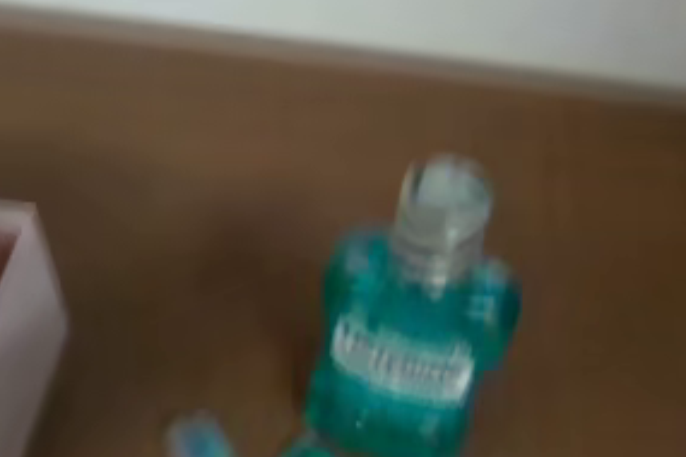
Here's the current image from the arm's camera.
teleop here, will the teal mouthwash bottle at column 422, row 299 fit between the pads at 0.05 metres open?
no
